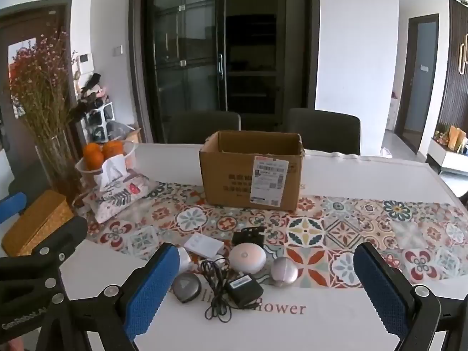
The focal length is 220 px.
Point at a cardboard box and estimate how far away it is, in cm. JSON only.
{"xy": [248, 169], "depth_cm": 49.0}
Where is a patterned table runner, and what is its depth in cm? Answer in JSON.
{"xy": [430, 240], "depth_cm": 43.9}
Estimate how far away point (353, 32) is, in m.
1.195
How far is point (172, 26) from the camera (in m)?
1.373
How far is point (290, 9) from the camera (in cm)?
133.4
